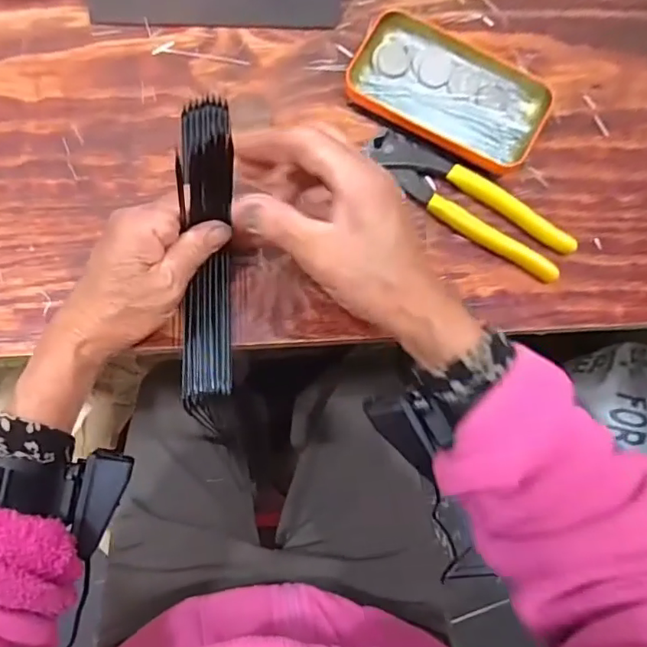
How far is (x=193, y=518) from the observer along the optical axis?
1.877 feet

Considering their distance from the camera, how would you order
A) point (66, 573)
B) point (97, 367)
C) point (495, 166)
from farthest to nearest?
point (495, 166)
point (97, 367)
point (66, 573)

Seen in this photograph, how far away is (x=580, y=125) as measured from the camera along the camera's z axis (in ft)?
1.591

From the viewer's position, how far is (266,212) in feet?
1.047

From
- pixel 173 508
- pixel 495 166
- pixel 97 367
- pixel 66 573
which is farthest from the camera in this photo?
pixel 173 508

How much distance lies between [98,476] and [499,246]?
12.85 inches

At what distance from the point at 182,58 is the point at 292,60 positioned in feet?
0.282

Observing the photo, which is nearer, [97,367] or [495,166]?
[97,367]

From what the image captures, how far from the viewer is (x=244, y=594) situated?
42.8 centimetres

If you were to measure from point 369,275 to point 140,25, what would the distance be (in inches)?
11.96

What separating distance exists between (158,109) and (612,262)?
36.1 cm

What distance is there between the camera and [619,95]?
49.7cm

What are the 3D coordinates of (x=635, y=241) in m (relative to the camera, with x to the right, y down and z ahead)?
(0.234, -0.056, 0.466)

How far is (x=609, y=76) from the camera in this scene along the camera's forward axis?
501 millimetres

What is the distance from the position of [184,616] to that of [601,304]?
1.348 ft

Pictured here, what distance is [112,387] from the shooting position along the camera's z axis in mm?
693

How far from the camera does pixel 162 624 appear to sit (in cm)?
41.9

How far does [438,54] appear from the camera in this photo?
18.55 inches

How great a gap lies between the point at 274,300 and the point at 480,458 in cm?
18.3

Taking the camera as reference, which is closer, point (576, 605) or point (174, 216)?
point (576, 605)

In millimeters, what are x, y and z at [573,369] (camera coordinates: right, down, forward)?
(428, 91, 1012)

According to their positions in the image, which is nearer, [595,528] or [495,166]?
[595,528]

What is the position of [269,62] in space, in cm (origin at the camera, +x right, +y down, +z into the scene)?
(-4.7, -19.9, 46.5)
